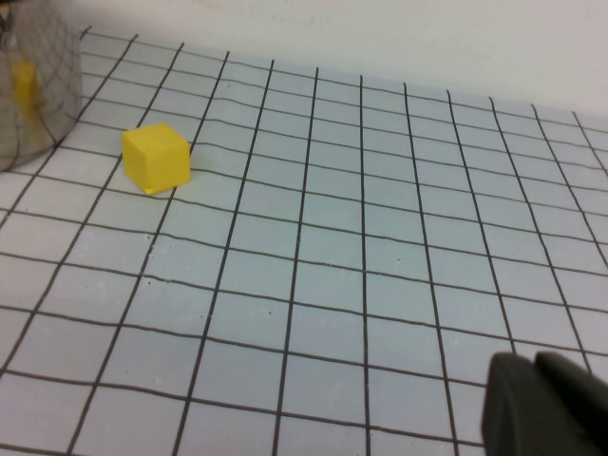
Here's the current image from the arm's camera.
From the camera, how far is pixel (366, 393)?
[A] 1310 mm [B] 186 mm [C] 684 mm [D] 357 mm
[D] 357 mm
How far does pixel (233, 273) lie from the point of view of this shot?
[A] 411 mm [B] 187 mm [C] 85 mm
[A] 411 mm
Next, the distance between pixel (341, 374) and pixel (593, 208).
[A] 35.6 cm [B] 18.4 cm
[A] 35.6 cm
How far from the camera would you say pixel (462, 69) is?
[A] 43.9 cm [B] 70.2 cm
[B] 70.2 cm
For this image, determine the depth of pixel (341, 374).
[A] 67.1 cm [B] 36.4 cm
[B] 36.4 cm
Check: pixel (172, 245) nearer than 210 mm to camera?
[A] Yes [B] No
[B] No
